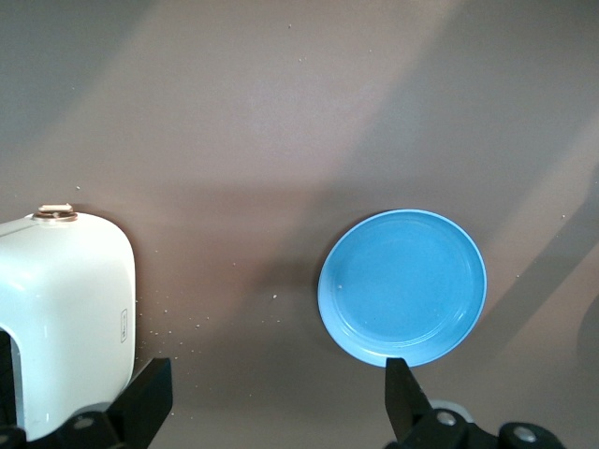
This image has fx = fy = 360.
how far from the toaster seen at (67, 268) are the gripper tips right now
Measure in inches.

about 9in

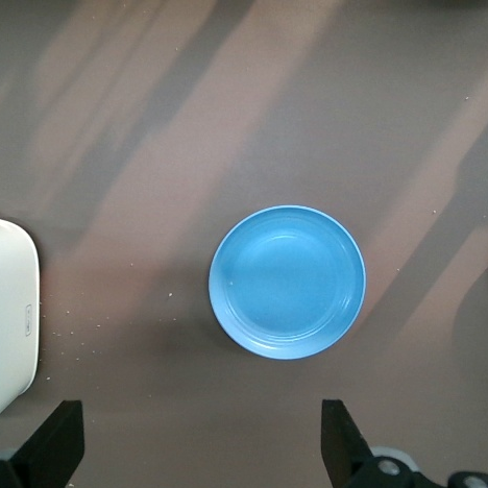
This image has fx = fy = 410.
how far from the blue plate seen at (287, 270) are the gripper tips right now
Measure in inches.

about 15in

